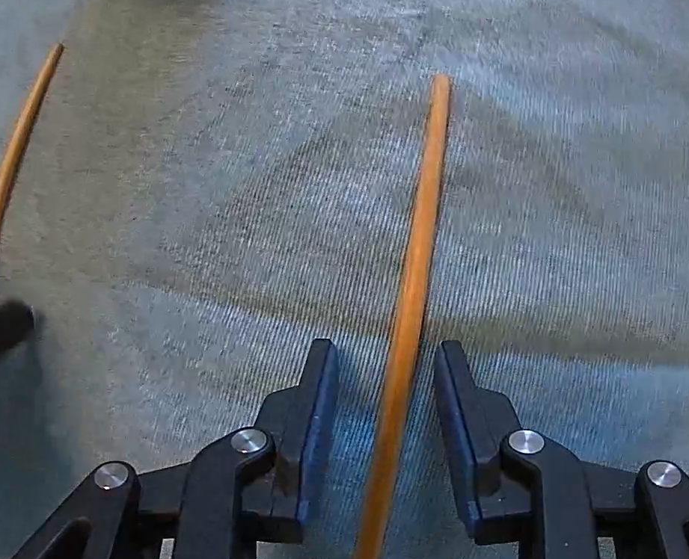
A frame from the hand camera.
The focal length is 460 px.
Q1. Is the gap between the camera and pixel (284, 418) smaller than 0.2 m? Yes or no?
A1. yes

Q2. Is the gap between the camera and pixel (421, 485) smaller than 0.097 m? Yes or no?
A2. no

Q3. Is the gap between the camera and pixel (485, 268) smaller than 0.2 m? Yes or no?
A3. yes

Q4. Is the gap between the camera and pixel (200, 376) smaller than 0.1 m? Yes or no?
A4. no

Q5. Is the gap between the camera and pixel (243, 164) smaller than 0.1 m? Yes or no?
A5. no

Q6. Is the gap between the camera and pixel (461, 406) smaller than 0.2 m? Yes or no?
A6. yes

